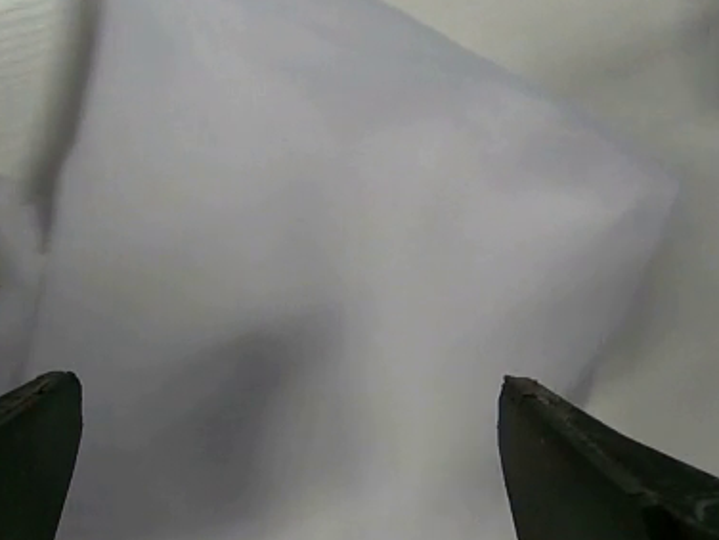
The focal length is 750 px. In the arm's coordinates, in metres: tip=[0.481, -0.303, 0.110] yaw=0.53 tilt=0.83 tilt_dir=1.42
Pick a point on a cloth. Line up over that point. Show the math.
Cloth: pixel (329, 225)
Spot straight below the gripper: (125, 297)
Error right in the picture ≈ 0.070 m
Error up in the picture ≈ 0.015 m
Picture right, in the arm's axes = (cos(yaw), sin(yaw)) = (cos(0.53), sin(0.53)) = (0.863, 0.506)
Picture up, in the arm's axes = (-sin(yaw), cos(yaw)) = (-0.506, 0.863)
Move = error right × picture right + error up × picture up = 0.070 × (0.863, 0.506) + 0.015 × (-0.506, 0.863) = (0.053, 0.048) m
Goal = tip + move = (0.481, -0.303) + (0.053, 0.048) = (0.534, -0.255) m
Length of the move = √(0.053² + 0.048²) = 0.072 m
Lined up already (within 0.02 m)? 0.072 ≥ 0.02, so no
